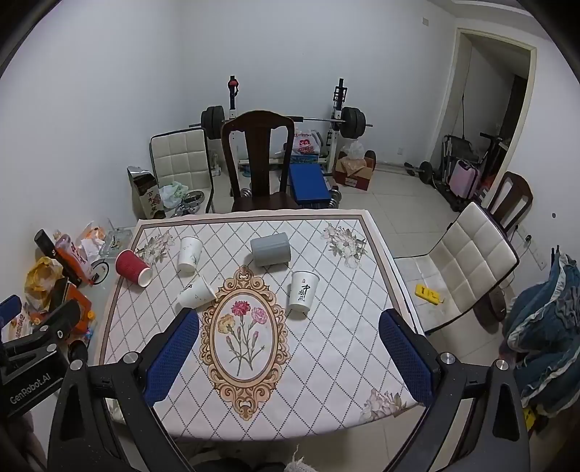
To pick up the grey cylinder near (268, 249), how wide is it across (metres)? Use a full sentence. The span of the grey cylinder near (268, 249) from edge to edge is 0.091 m.
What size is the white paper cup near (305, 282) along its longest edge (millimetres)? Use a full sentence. The true length of the white paper cup near (305, 282), not its pixel size, is 88 mm.
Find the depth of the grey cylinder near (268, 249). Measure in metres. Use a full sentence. From where the picture was taken, the grey cylinder near (268, 249) is about 0.527 m away.
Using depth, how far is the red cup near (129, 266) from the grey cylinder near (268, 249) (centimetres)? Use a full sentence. A string stretched from the red cup near (129, 266) to the grey cylinder near (268, 249) would measure 37.1 cm.
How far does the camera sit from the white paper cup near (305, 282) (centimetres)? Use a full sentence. Relative to the camera, the white paper cup near (305, 282) sits at a depth of 47.6 cm.
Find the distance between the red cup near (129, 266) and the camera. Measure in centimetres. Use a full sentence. Along the camera's viewing axis, the red cup near (129, 266) is 46.7 cm out.
